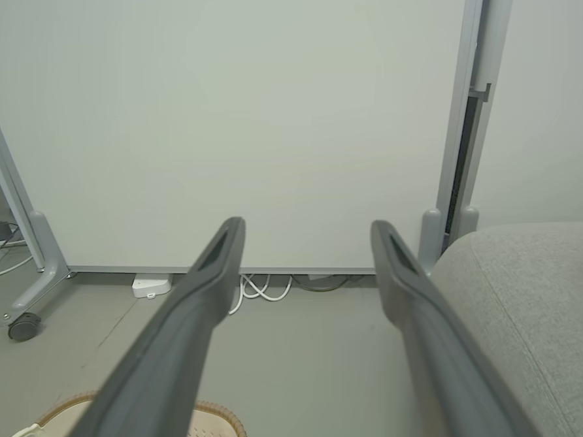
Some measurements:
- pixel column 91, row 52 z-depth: 61.4 cm.
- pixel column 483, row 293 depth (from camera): 33.6 cm.
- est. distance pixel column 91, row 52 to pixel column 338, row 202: 57.1 cm.
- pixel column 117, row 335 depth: 75.6 cm.
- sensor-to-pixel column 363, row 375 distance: 61.9 cm.
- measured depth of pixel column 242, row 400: 59.4 cm.
